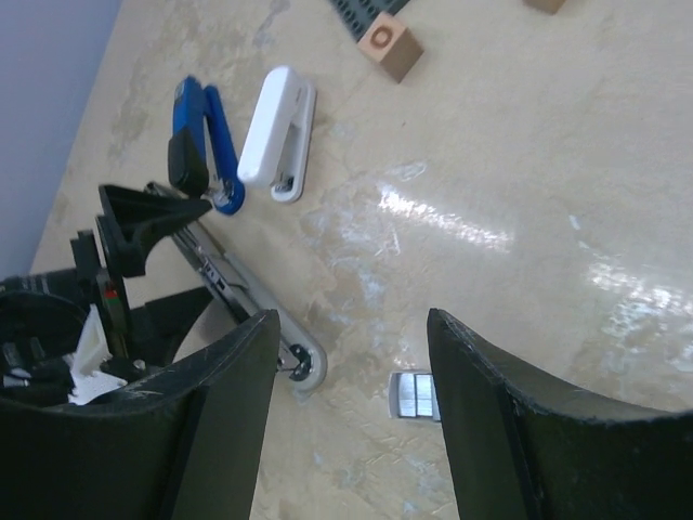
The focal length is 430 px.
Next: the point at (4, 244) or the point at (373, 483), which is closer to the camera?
The point at (373, 483)
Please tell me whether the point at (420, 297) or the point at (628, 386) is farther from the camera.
The point at (420, 297)
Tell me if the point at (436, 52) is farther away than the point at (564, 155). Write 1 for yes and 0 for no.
1
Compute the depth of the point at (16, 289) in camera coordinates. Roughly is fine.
26 centimetres
